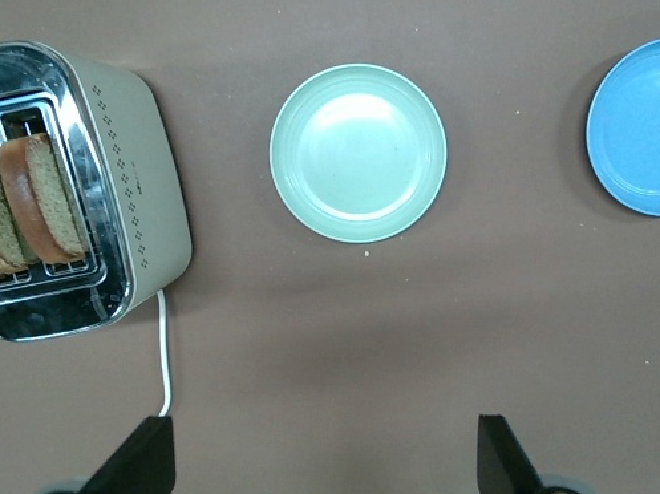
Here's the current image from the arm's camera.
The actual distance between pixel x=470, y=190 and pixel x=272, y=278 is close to 10 inches.
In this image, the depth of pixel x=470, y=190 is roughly 23 inches.
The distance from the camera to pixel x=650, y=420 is 25 inches.
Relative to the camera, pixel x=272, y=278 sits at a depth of 25 inches.
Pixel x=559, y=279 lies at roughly 24 inches from the camera.
